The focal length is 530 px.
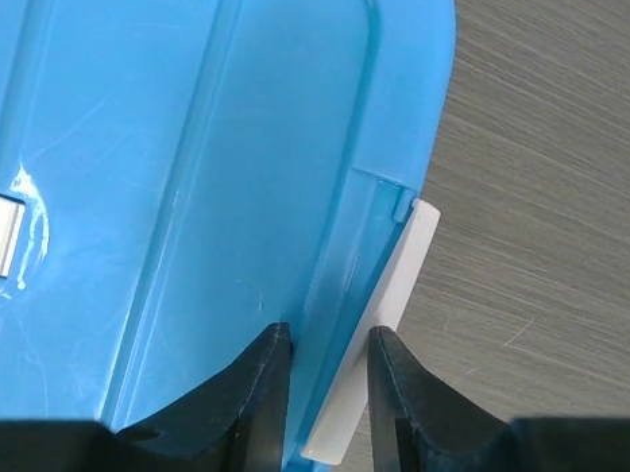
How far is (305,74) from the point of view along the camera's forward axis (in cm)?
14.4

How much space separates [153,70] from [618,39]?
33.4 cm

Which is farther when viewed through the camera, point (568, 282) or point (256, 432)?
point (568, 282)

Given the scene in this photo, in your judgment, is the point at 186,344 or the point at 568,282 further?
the point at 568,282

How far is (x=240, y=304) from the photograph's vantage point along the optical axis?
5.74 inches

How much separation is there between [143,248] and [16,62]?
0.054 metres

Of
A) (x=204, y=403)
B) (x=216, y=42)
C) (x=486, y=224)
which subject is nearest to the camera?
(x=204, y=403)

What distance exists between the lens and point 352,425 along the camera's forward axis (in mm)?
151

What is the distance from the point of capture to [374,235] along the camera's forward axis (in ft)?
0.484

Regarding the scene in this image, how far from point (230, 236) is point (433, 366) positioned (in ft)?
0.817

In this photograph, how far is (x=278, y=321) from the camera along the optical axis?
0.147 metres

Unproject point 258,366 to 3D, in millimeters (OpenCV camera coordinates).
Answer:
(-12, 27, 108)

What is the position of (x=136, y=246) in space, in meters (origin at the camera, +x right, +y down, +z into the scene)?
(-0.047, 0.003, 0.142)

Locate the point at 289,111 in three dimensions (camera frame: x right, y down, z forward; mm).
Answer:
(-7, -33, 143)

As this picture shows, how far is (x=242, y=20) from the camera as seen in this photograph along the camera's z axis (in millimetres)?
141

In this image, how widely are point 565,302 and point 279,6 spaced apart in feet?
1.013

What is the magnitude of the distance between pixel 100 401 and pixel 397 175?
0.102m

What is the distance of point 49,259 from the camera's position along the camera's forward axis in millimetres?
139

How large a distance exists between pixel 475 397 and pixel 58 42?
32.7 centimetres

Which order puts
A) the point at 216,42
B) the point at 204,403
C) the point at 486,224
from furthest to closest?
the point at 486,224
the point at 216,42
the point at 204,403

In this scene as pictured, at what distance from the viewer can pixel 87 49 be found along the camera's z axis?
13.7 centimetres

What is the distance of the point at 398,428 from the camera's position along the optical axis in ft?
0.261
